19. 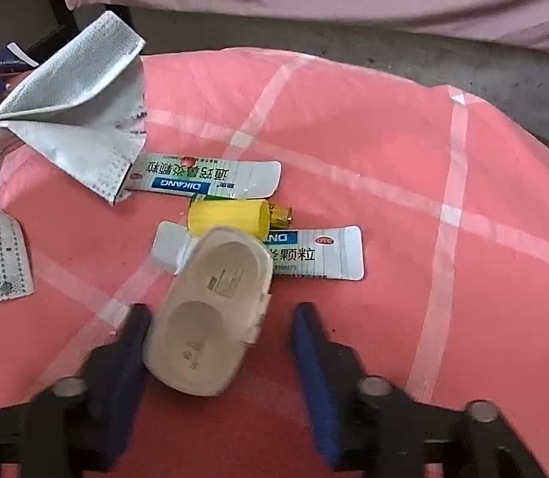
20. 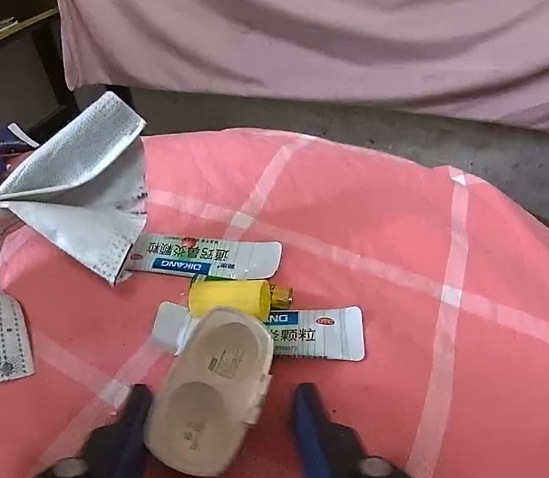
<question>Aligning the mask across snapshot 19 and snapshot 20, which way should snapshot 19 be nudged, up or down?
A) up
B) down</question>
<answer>B)</answer>
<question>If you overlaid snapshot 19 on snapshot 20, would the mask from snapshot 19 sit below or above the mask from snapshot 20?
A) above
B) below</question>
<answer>A)</answer>
